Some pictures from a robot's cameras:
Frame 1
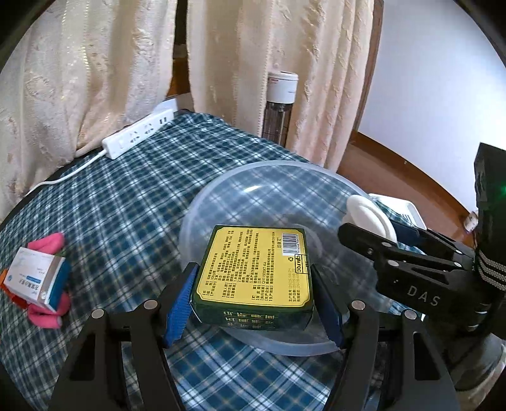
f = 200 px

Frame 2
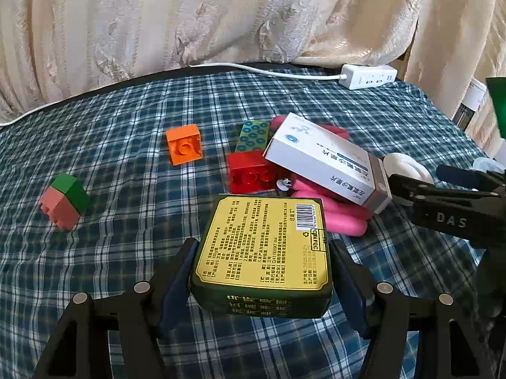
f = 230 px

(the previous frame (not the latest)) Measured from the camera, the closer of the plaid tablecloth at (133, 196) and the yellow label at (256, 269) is the yellow label.
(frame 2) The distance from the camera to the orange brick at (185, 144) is 20.7 cm.
